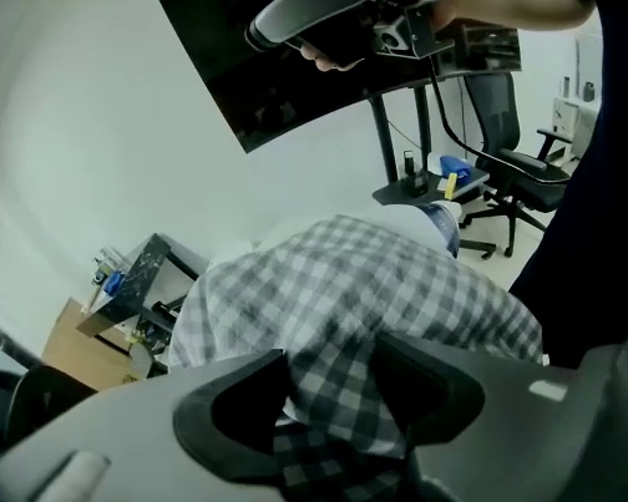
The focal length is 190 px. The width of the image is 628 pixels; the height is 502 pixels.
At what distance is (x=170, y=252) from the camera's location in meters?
1.098

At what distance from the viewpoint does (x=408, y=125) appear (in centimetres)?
80.4

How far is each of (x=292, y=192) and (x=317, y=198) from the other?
0.491 ft

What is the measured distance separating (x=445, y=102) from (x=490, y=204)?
0.913m

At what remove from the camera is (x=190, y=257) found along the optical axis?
1.182m

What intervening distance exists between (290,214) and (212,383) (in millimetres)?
1095

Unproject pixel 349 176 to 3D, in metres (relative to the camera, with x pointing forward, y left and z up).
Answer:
(1.006, -0.198, 0.424)

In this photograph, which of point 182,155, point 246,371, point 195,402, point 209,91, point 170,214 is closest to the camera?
point 195,402

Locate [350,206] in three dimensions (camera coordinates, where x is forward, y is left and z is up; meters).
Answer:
(1.138, -0.228, 0.281)

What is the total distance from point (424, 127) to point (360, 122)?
0.325 meters

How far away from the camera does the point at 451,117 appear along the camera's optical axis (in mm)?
784

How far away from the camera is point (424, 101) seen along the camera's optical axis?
0.545 metres

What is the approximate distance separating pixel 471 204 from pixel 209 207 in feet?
6.173

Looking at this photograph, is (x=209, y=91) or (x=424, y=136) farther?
(x=424, y=136)

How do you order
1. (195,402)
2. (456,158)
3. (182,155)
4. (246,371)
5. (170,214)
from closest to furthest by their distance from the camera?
(195,402) < (246,371) < (456,158) < (182,155) < (170,214)

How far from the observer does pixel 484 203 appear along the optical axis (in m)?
1.169

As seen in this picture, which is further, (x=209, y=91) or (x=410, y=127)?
(x=410, y=127)

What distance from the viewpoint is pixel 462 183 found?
1.893ft

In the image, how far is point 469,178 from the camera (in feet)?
1.890

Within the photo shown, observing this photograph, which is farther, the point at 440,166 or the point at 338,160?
the point at 338,160

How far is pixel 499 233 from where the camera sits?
3.126 ft

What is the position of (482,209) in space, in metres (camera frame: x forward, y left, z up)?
(1.137, -1.321, 0.323)

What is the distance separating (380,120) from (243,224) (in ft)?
2.965
